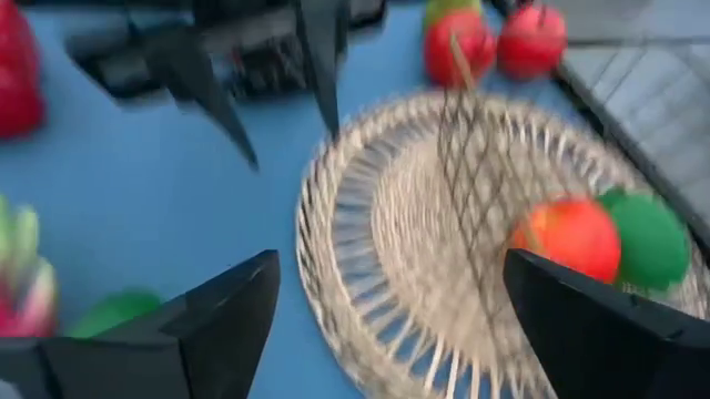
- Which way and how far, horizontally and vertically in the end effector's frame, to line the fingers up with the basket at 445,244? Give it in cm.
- Right: 6 cm; down: 8 cm.
